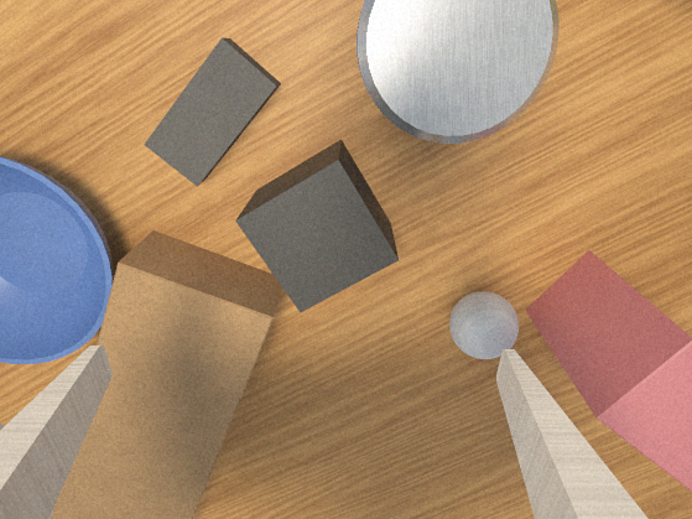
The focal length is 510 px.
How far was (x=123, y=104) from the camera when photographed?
25.5 cm

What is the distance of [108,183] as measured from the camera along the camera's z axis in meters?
0.271

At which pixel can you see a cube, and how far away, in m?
[320,227], 0.223 m

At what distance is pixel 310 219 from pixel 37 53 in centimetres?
15.9

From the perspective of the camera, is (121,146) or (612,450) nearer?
(121,146)

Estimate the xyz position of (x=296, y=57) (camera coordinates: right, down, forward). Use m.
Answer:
(-0.024, -0.098, 0.245)

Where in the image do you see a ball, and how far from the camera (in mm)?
[484,325], 262 mm

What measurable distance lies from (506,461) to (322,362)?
5.65 inches

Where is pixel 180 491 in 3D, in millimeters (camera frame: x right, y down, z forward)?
(-94, 131, 291)

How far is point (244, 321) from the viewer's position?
248 mm

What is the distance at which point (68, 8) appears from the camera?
0.238 m

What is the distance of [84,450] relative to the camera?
281 millimetres

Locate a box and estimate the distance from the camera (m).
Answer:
(165, 390), 0.265 m

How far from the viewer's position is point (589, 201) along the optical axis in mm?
271

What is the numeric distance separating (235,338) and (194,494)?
0.351 ft

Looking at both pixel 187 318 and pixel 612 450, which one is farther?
pixel 612 450

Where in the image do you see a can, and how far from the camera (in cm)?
(457,41), 20.9 cm

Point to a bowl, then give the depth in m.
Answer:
(24, 263), 0.285 m

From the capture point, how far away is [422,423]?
329 mm

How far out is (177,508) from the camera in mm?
296

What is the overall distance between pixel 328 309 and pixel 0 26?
0.708 ft

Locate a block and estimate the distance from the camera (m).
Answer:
[212,112], 0.239 m
